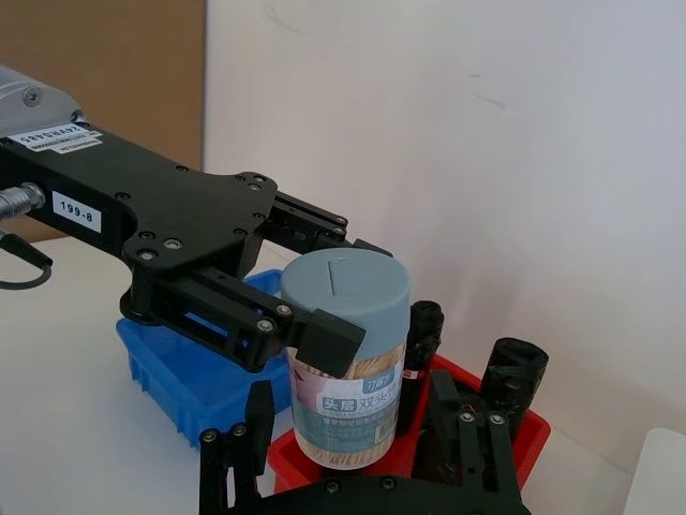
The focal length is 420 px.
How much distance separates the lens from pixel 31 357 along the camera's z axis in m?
0.49

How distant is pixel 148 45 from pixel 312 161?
1.164 ft

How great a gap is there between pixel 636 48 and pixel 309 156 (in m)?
0.45

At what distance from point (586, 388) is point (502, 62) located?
1.262 feet

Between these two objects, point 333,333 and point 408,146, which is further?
point 408,146

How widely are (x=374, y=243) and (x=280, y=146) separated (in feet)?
0.81

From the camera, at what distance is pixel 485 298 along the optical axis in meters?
0.55

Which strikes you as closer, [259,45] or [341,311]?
[341,311]

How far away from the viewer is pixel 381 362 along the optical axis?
0.491 feet

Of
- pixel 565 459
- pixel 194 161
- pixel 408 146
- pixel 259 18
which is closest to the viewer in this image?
pixel 565 459

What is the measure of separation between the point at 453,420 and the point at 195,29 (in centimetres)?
83.5

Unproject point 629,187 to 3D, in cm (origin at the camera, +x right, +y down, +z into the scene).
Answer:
(28.4, -7.0, 41.2)

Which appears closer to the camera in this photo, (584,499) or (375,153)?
(584,499)

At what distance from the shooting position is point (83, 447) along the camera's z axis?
403 mm

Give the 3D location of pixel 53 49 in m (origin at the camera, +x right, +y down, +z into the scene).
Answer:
(-0.439, -0.317, 0.637)

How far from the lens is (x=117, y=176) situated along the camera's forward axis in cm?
15.6

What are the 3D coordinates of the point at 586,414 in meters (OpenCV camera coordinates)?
(0.290, 0.185, 0.495)

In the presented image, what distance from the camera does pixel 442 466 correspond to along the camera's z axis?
0.30m

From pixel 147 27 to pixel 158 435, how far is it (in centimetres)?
65.2

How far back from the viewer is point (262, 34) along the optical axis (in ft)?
2.28

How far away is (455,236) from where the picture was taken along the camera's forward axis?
0.55 metres

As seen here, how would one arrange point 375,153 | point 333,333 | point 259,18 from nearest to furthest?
1. point 333,333
2. point 375,153
3. point 259,18

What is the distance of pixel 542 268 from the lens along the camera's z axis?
0.49 m
